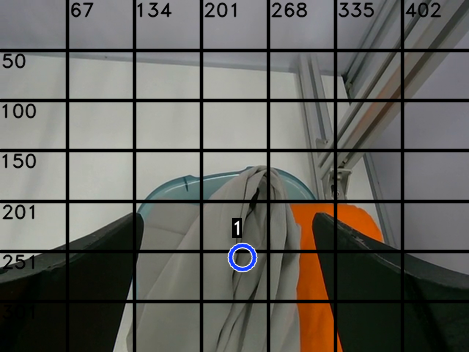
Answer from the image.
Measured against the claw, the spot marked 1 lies right.
